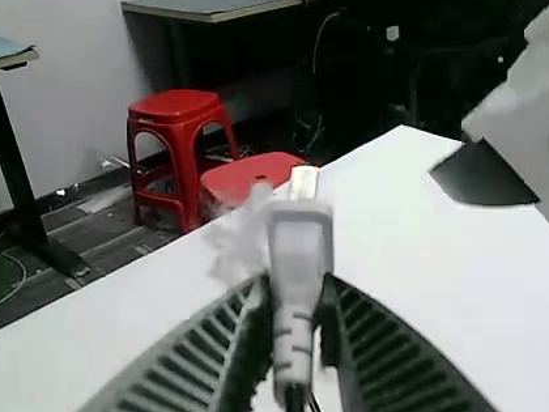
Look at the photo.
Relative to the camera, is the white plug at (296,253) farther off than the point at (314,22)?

Nope

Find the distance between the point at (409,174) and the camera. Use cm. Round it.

64 cm

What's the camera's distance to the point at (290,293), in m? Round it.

0.12 m

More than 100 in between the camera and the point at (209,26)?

Nope

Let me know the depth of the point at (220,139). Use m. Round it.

1.95 m

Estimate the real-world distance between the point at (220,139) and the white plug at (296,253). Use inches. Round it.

73 in

